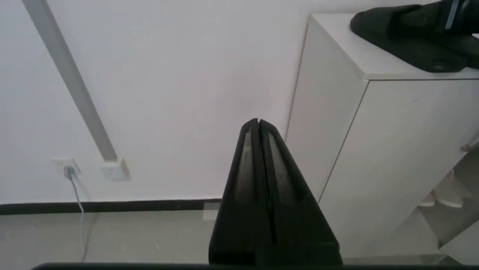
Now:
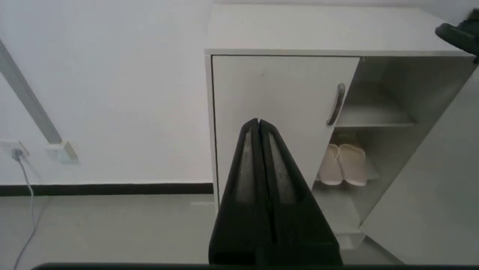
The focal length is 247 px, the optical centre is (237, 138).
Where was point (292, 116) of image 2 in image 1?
[428, 142]
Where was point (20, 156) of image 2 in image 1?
[72, 174]
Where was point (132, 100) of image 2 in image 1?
[202, 116]
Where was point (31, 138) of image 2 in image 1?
[86, 156]
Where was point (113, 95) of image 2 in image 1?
[182, 111]
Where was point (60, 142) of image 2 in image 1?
[115, 159]
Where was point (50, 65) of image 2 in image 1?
[120, 81]
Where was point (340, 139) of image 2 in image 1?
hidden
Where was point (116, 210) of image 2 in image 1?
[168, 227]
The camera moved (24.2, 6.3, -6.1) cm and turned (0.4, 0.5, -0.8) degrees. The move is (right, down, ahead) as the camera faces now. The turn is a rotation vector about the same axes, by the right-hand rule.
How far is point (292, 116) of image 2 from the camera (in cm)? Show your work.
In image 1: (428, 142)
Lens distortion: small
Without the rotation = (428, 142) rotated by (-0.4, -0.5, 0.8) degrees = (425, 146)
Shift in x = 425 - 292 = 133 px
Pixels from centre = 425 - 237 = 188 px
Depth = (focal length * move right - pixels from centre * move ahead) / shift = (247 * 24.2 - 188 * (-6.1)) / 133 = (5977.4 - (-1146.8)) / 133 = 7124.2 / 133 = 53.6 cm
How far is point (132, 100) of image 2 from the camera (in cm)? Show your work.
In image 1: (202, 116)
Lens distortion: small
Without the rotation = (202, 116) rotated by (-0.4, -0.5, 0.8) degrees = (200, 117)
Shift in x = 200 - 132 = 68 px
Pixels from centre = 200 - 237 = -37 px
Depth = (focal length * move right - pixels from centre * move ahead) / shift = (247 * 24.2 - (-37) * (-6.1)) / 68 = (5977.4 - 225.7) / 68 = 5751.7 / 68 = 84.6 cm
